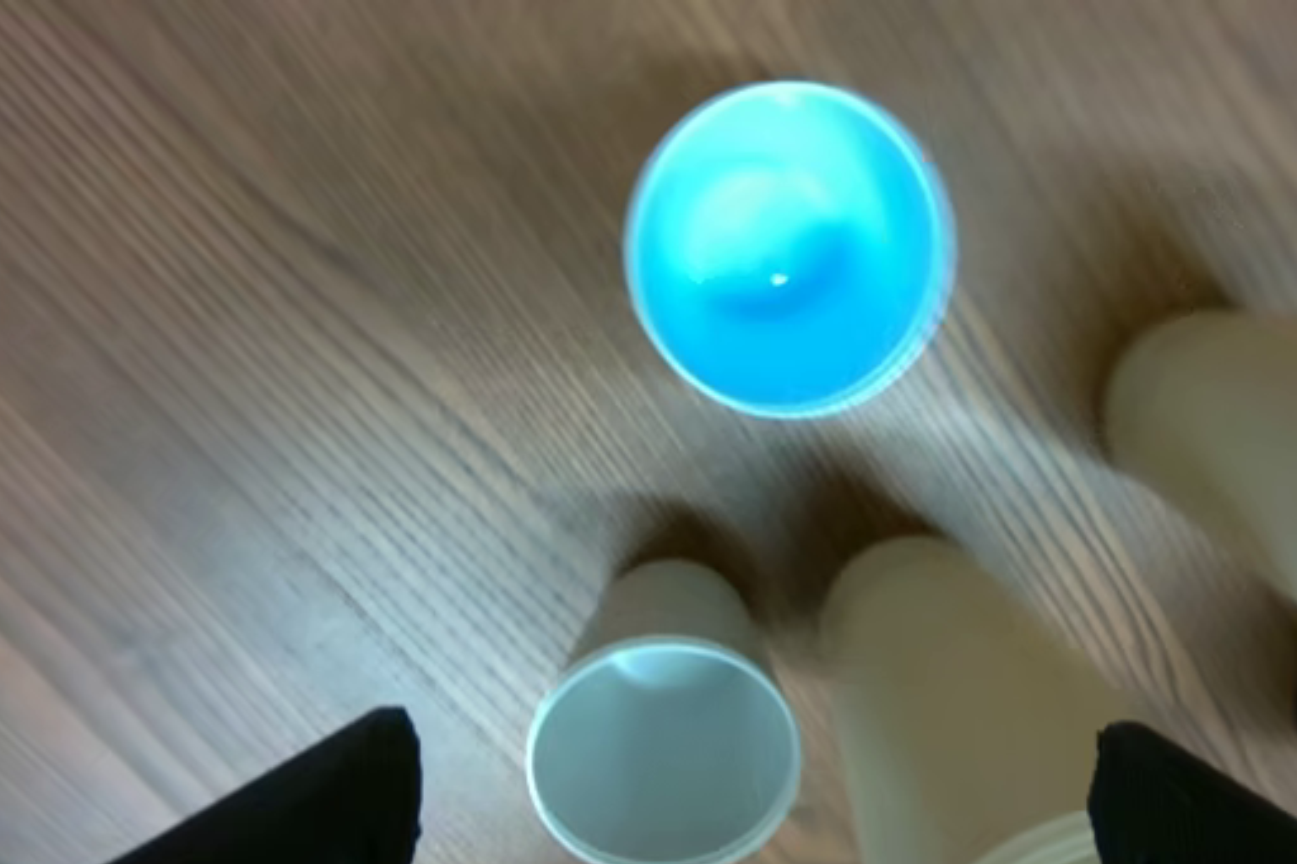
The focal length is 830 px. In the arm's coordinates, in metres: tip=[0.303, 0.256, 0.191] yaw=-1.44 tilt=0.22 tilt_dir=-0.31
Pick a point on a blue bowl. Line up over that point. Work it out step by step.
Blue bowl: at (791, 236)
Where the gripper would land: (706, 409)
Error right in the image ≈ 0.028 m
Error up in the image ≈ 0.059 m
Image right, in the arm's axes = (cos(yaw), sin(yaw)) = (cos(-1.44), sin(-1.44)) = (0.130, -0.991)
Image up, in the arm's axes = (-sin(yaw), cos(yaw)) = (0.991, 0.130)
Move = error right × image right + error up × image up = 0.028 × (0.130, -0.991) + 0.059 × (0.991, 0.130) = (0.062, -0.020) m
Goal = tip + move = (0.303, 0.256) + (0.062, -0.020) = (0.365, 0.236) m
Distance to move = √(0.062² + (-0.020)²) = 0.065 m
Already lined up (within 0.02 m)? 0.065 ≥ 0.02, so no
